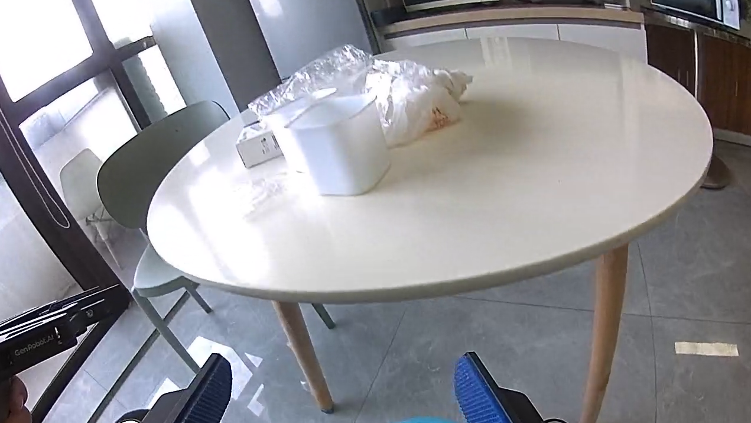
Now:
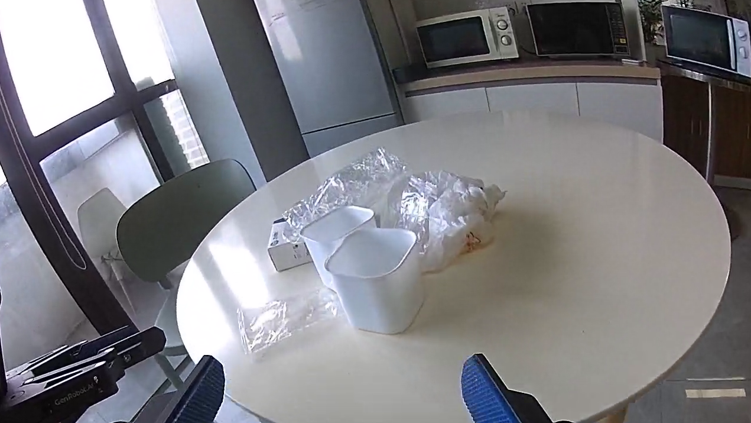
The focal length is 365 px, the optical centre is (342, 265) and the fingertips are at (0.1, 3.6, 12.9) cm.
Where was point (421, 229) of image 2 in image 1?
[386, 105]
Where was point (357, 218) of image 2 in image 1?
[321, 97]
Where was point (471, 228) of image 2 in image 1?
[437, 101]
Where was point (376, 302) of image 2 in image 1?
[338, 158]
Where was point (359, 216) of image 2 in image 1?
[322, 95]
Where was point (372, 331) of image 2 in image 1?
[337, 194]
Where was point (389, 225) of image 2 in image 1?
[350, 96]
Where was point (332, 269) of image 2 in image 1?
[292, 127]
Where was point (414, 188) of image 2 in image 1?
[378, 70]
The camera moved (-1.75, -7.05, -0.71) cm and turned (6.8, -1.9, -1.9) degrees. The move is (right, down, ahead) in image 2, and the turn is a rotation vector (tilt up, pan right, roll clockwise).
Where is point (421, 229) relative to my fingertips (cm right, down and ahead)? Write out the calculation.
Same point in image 1: (386, 105)
Lens distortion: too large to triangulate
Depth ≈ 31.1 cm
Right of the camera ≈ 6.9 cm
Down from the camera ≈ -3.1 cm
From the fingertips = (right, down, depth) - fingertips = (6.9, -3.1, 31.1) - (0.1, 3.6, 12.9) = (6.8, -6.7, 18.2) cm
If I closed now, would that point be between the fingertips? no
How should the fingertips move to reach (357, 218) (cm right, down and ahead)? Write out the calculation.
Same point in image 1: (321, 97)
Lens distortion: too large to triangulate
Depth ≈ 32.2 cm
Right of the camera = (x - centre x) × depth / focal length = (357 - 342) × 32.2 / 365 = 1.3 cm
Down from the camera = (y - centre y) × depth / focal length = (218 - 265) × 32.2 / 365 = -4.1 cm
From the fingertips = (right, down, depth) - fingertips = (1.3, -4.1, 32.2) - (0.1, 3.6, 12.9) = (1.2, -7.7, 19.3) cm
If I closed now, would that point be between the fingertips? no
